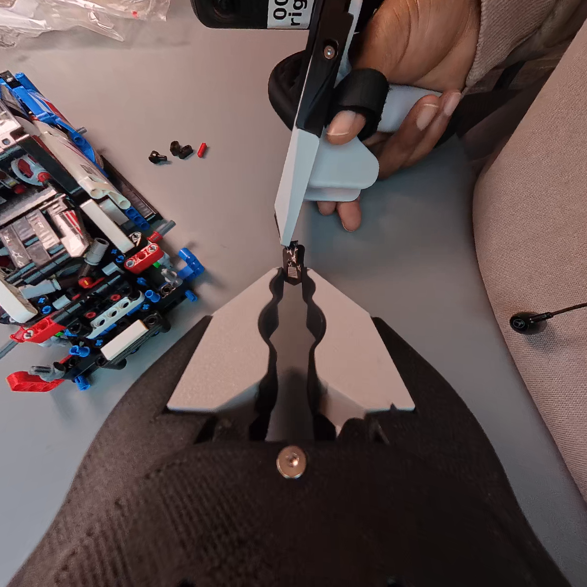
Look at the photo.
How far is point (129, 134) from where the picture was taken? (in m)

0.245 meters.

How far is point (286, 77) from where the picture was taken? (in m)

0.241 meters.

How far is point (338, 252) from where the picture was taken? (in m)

0.185 meters.

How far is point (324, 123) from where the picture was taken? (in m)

0.136 meters.

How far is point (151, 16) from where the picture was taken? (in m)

0.287 meters.

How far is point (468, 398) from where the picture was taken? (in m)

0.143 meters.

